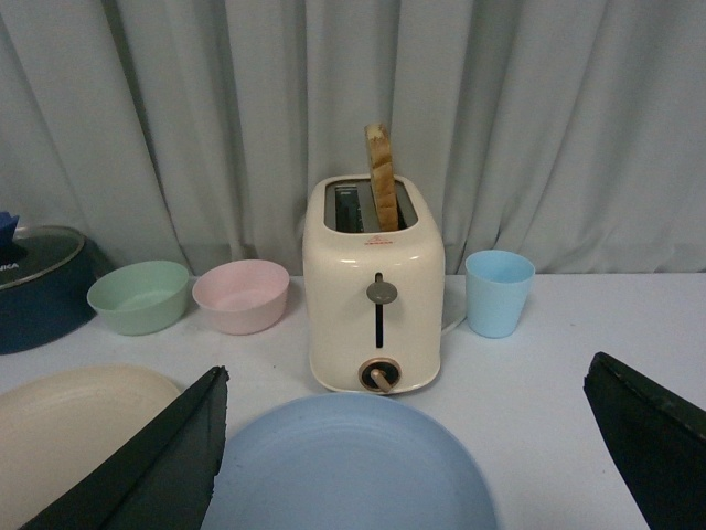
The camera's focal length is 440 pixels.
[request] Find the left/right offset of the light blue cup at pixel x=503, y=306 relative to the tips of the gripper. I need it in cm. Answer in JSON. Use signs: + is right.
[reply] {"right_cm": 15.5}
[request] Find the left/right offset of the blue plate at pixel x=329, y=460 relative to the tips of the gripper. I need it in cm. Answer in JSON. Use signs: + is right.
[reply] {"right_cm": -2.9}
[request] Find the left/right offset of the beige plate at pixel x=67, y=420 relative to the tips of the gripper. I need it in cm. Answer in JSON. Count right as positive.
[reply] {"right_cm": -27.8}
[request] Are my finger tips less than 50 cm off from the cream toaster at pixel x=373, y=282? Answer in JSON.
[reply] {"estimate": true}
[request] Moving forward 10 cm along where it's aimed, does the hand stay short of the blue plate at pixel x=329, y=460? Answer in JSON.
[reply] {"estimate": true}
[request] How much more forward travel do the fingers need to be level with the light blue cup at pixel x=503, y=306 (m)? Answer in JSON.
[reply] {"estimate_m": 0.320}
